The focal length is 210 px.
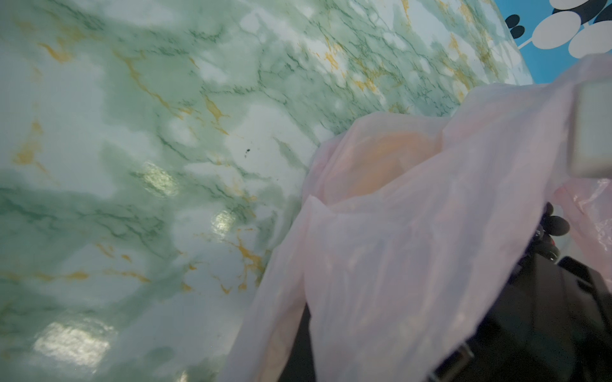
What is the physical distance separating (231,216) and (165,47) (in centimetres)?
9.0

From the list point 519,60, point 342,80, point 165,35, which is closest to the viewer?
point 165,35

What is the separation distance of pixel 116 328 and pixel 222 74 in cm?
12.6

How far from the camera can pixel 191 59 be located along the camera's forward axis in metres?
0.118

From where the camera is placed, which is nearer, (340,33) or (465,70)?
(340,33)

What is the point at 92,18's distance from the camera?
100 mm

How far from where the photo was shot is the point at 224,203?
0.386 feet

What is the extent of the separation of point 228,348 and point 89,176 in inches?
3.97

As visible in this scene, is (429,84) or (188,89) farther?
(429,84)

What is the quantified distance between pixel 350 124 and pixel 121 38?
0.139m

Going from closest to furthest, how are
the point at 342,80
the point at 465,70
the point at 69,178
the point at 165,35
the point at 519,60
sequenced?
the point at 69,178 → the point at 165,35 → the point at 342,80 → the point at 465,70 → the point at 519,60

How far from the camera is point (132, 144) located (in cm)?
10.2

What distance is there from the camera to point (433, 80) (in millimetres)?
228

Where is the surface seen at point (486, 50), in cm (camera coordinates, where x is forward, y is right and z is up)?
(30.1, 23.9, 17.1)

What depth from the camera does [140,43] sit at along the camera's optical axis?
107mm

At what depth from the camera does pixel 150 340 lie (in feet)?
0.319

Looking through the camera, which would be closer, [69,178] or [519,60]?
[69,178]

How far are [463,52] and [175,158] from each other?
333 mm

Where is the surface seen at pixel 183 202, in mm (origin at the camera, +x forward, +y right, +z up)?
(109, -67, -11)

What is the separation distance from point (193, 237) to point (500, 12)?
0.556 meters

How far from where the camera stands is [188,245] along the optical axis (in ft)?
0.354

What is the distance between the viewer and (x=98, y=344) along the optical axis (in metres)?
0.089

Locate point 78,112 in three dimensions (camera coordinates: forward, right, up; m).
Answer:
(0.094, -0.105, 0.027)
